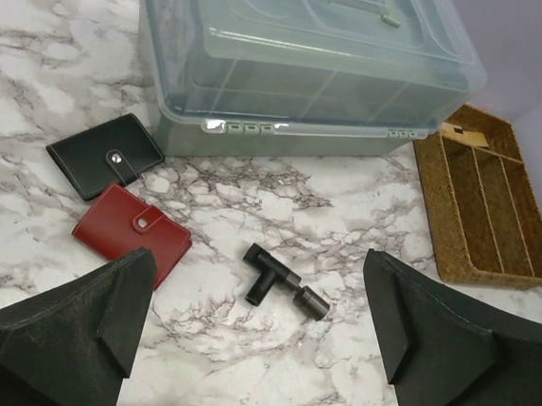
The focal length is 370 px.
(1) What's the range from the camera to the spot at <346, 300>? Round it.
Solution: 0.52 metres
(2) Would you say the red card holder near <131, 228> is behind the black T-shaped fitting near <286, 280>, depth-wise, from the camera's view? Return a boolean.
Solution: false
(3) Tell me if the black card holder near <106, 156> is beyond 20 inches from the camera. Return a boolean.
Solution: false
